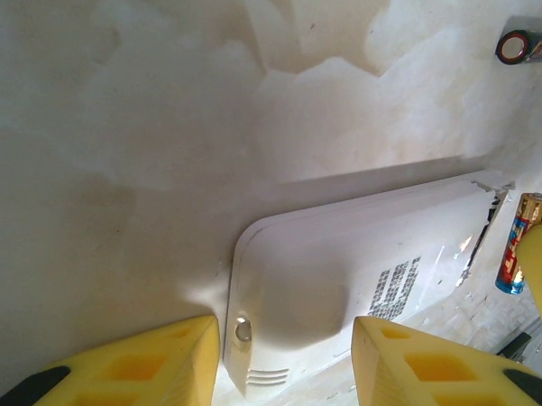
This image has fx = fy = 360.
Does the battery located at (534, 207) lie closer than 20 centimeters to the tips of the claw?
Yes.
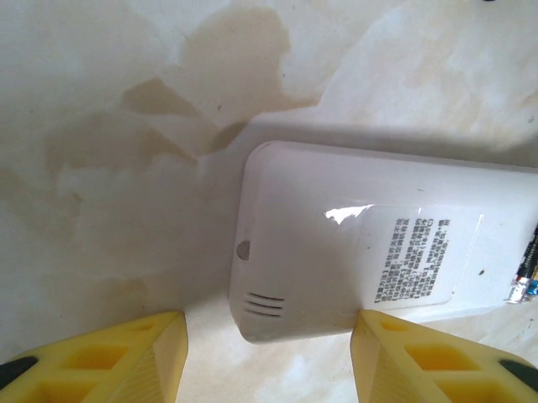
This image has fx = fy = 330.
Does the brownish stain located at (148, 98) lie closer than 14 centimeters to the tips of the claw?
Yes.
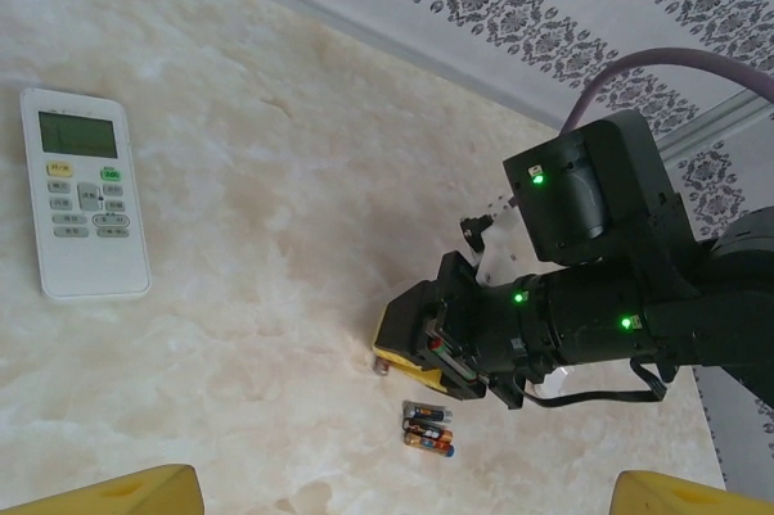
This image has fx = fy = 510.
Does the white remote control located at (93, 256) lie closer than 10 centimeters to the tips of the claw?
No.
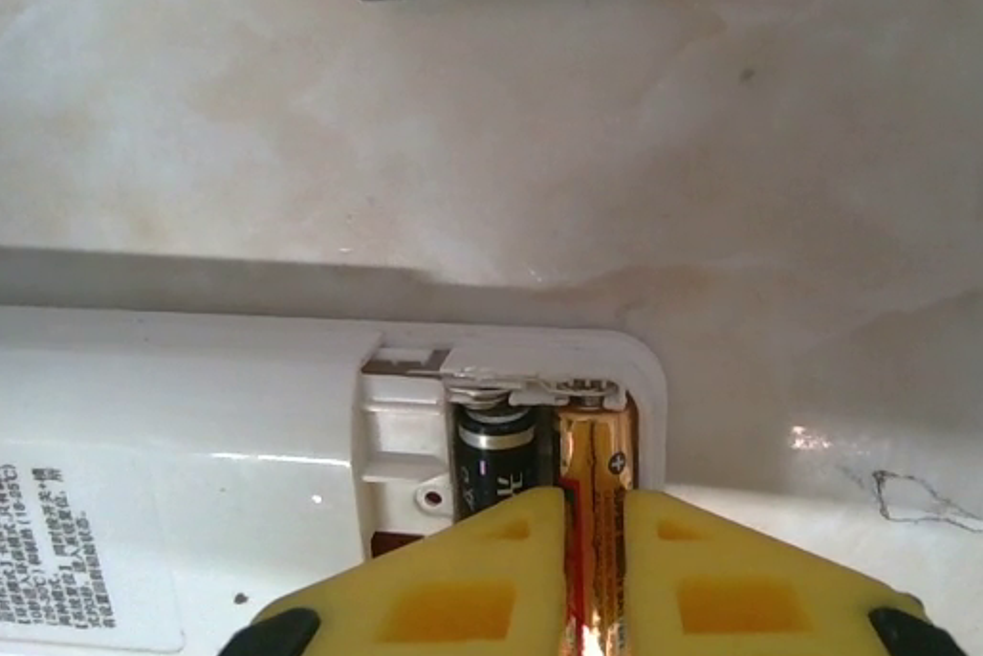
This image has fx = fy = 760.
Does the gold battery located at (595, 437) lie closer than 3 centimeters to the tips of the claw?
Yes.
